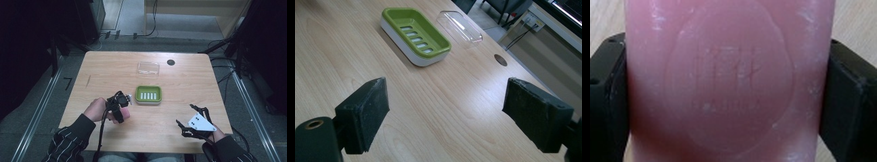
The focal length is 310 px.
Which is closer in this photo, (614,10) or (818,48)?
(818,48)

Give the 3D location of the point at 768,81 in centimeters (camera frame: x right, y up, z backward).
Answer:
(0.8, 0.0, -7.4)

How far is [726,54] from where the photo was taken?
69 millimetres

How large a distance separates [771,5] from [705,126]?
0.03 meters

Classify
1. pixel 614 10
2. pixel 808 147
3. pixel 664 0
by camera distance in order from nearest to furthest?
pixel 664 0 → pixel 808 147 → pixel 614 10

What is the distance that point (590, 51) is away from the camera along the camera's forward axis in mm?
139

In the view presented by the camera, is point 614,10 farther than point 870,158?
Yes

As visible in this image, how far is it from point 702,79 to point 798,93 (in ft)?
0.08

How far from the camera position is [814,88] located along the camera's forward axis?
77mm

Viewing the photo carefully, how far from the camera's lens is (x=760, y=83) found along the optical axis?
73 millimetres

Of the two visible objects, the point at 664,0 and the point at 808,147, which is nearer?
the point at 664,0

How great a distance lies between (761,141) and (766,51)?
2.3 centimetres

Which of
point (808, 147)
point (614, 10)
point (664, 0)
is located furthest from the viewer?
point (614, 10)

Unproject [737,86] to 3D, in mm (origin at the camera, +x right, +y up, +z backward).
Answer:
(1, -1, -72)

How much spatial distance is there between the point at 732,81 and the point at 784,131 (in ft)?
0.07

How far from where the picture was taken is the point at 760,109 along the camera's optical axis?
7.5cm

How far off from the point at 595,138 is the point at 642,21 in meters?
0.03

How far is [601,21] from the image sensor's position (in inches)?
5.28

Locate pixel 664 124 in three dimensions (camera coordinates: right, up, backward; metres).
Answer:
(-0.017, -0.010, -0.073)

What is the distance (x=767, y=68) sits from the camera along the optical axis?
0.238 feet

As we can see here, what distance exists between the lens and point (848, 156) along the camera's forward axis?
0.07 meters

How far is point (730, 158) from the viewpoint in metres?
0.08
